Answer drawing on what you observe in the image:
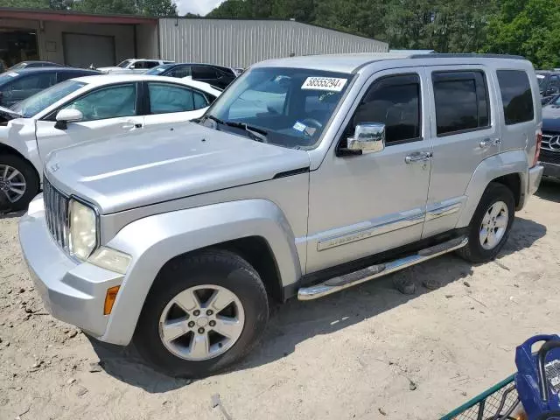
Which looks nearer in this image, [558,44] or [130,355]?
[130,355]

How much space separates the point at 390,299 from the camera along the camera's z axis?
424 centimetres

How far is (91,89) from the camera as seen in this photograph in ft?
20.3

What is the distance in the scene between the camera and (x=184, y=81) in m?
7.04

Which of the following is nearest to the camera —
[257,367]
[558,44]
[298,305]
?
[257,367]

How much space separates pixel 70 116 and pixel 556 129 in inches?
268

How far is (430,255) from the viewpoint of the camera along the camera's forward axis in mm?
4168

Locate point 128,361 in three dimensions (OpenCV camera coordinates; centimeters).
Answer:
(-100, 100, 327)

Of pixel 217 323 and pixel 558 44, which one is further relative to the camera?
pixel 558 44

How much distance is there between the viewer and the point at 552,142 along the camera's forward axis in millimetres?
7449

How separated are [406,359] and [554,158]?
17.7ft

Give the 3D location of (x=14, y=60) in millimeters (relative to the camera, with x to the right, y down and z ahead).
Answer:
(-15707, -8824, 29453)

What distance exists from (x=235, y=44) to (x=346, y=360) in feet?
95.6

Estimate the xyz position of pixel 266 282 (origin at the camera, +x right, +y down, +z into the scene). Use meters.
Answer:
(-0.09, 0.49, 3.36)

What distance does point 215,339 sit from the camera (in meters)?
3.12

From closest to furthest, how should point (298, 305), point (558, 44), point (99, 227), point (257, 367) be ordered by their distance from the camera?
point (99, 227), point (257, 367), point (298, 305), point (558, 44)

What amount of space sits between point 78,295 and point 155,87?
4.56 metres

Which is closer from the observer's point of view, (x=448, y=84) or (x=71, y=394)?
(x=71, y=394)

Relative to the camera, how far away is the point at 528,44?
44125mm

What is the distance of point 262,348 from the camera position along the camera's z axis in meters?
3.46

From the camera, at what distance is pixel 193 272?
2820 millimetres

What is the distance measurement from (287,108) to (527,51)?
48.2 metres

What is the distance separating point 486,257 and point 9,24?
2878 cm
